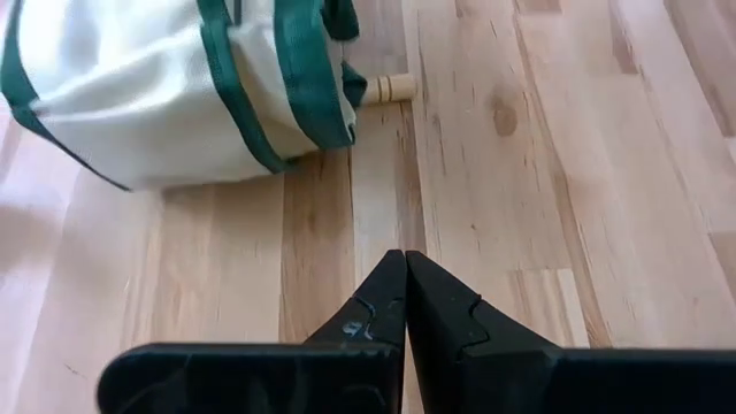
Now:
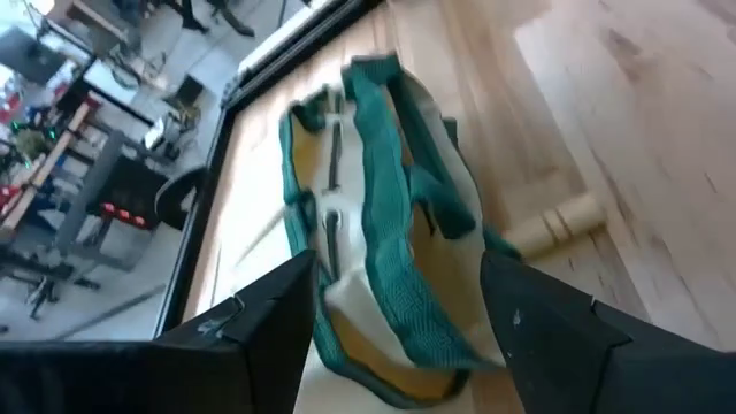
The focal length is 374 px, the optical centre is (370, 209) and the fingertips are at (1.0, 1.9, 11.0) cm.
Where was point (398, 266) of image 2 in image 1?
[307, 30]
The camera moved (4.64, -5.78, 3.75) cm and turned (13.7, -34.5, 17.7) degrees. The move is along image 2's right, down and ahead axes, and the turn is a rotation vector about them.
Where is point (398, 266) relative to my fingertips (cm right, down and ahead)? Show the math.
Match in image 1: (307, 30)
Lens distortion: small
Without the rotation = (307, 30) rotated by (-13.7, 34.5, -17.7) degrees = (498, 117)
Parallax in y = 117 - 266 = -149 px
Pixels from centre = 117 - 209 = -92 px
Depth = (focal length * move down - pixels from centre * move ahead) / parallax = (374 * (-5.78) - (-92) * 3.75) / (-149) = (-2161.72 - (-345)) / (-149) = -1816.72 / (-149) = 12.2 cm
Right of the camera = (x - centre x) * depth / focal length = (398 - 370) * 12.2 / 374 = 0.9 cm
Down from the camera = (y - centre y) * depth / focal length = (266 - 209) * 12.2 / 374 = 1.9 cm
From the fingertips = (right, down, depth) - fingertips = (0.9, 1.9, 12.2) - (1.0, 1.9, 11.0) = (-0.1, 0.0, 1.2) cm
If I closed now, would that point be between the fingertips? maybe
